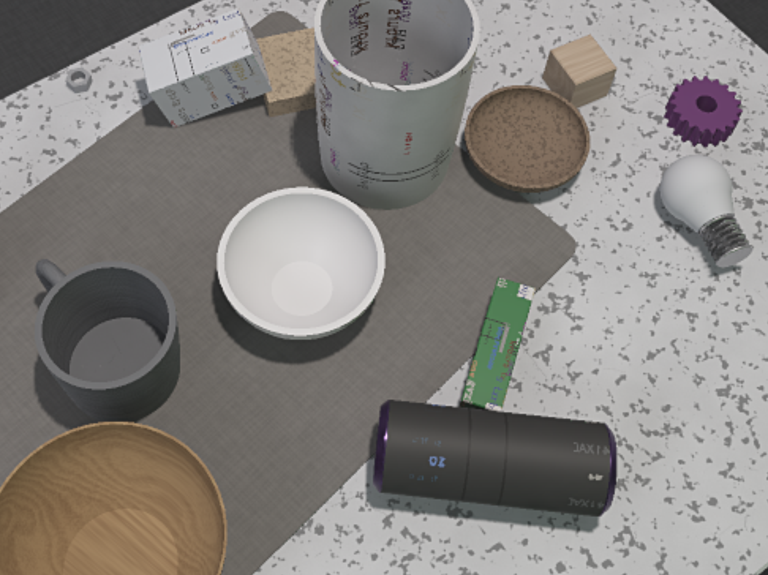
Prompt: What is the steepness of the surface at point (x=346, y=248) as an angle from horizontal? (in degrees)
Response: Approximately 49°.

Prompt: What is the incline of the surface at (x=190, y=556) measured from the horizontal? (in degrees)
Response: Approximately 50°.

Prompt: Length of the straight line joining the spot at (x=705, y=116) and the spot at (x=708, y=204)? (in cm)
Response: Approximately 8.9 cm.

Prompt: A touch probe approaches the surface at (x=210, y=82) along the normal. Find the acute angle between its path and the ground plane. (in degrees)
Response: Approximately 0°.

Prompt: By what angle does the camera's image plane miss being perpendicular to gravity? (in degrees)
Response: Approximately 27°.

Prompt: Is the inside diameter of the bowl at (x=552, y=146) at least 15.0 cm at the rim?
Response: No.

